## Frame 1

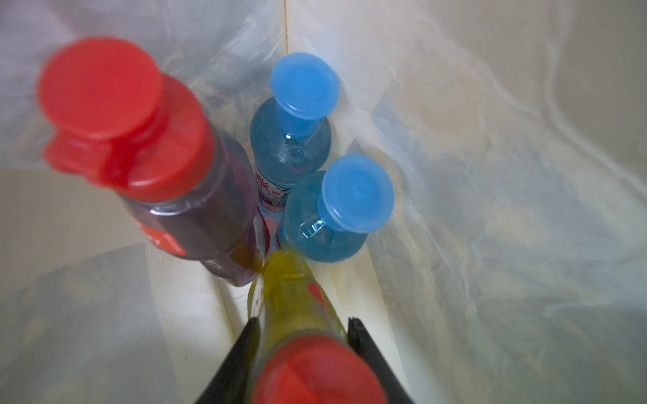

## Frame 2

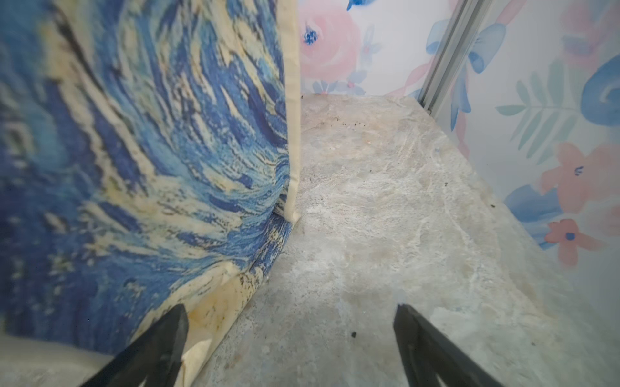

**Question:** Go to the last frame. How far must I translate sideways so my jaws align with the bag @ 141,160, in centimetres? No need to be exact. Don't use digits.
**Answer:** left by five centimetres

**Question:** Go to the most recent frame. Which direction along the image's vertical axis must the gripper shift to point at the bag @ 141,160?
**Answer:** up

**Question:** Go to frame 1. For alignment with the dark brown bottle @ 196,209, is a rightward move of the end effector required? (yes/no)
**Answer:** no

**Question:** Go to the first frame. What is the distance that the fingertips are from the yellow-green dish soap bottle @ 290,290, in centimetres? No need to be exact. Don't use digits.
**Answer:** two centimetres

